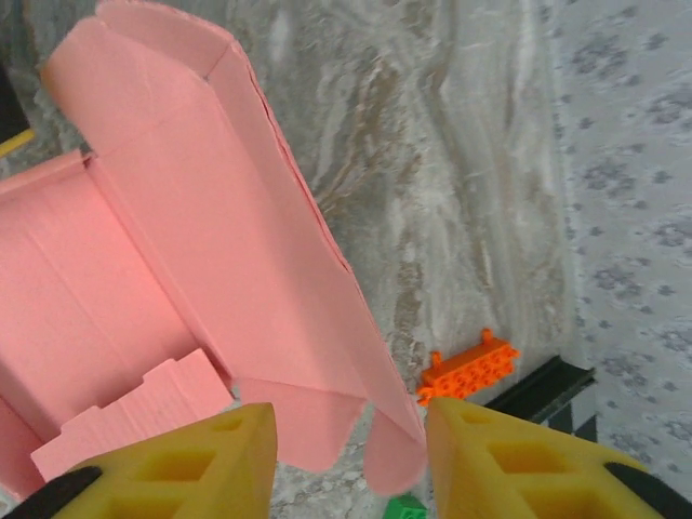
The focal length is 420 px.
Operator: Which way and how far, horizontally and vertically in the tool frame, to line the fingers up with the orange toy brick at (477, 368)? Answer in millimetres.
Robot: Right: 119 mm, down: 182 mm.
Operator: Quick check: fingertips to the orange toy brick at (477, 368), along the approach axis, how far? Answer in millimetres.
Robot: 237 mm.
